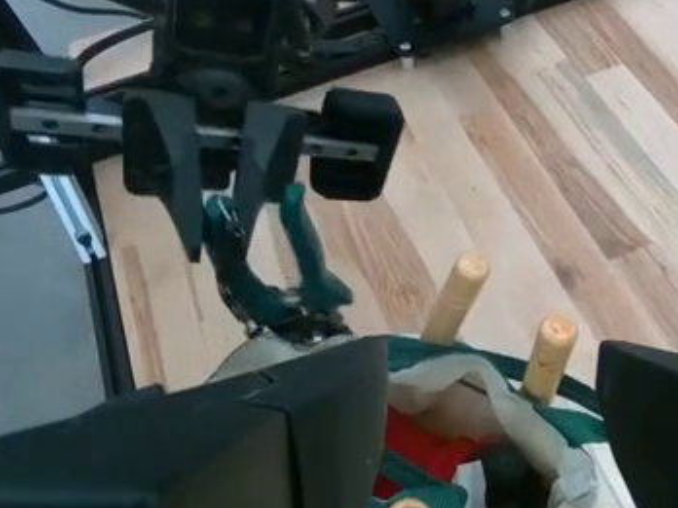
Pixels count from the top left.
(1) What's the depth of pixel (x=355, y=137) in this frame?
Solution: 13.2 in
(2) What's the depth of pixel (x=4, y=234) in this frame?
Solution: 68.8 in
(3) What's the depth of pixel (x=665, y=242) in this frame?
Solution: 18.2 in
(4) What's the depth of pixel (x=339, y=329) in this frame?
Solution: 13.8 in
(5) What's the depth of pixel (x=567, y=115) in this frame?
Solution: 21.6 in
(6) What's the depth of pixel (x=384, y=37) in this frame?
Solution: 24.1 in
